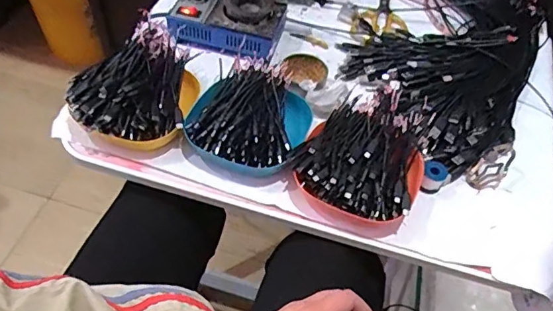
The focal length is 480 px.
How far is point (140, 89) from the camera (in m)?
0.565
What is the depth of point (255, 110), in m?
0.566
